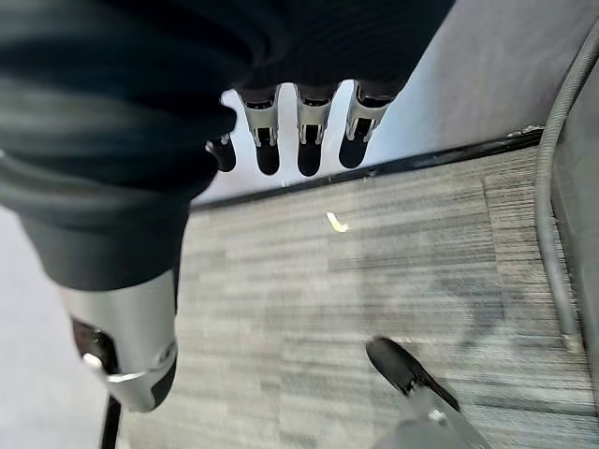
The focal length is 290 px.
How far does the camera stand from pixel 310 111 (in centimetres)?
14.7

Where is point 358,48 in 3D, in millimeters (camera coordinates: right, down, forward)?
(19, -47, 74)

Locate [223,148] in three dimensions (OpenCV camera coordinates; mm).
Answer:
(-33, -48, 157)

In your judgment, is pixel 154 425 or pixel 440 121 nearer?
pixel 440 121

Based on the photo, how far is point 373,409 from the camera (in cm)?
60.3

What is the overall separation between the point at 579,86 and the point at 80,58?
2.005 feet

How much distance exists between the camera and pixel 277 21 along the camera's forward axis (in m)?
0.062

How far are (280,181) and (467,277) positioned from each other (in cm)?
46.1

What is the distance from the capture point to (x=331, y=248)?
71.6cm

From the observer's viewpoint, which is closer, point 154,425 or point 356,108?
point 356,108

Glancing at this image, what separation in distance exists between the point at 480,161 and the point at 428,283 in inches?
10.92

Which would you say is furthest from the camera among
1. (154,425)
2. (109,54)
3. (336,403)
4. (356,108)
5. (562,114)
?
(154,425)

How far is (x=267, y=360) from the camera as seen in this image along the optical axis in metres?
0.729

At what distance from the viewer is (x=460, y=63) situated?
41.9cm

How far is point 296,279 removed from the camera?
740 mm

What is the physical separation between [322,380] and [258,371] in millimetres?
165

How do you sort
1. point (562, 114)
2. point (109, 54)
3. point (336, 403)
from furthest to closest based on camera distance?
point (336, 403) → point (562, 114) → point (109, 54)

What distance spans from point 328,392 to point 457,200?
19.54 inches

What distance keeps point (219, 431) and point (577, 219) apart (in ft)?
2.815

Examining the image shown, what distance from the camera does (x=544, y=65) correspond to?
0.422 metres

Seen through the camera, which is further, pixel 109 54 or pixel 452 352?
pixel 452 352

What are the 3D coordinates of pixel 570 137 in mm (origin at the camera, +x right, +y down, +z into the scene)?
(443, -154, 452)

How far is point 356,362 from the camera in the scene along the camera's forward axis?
0.637 meters
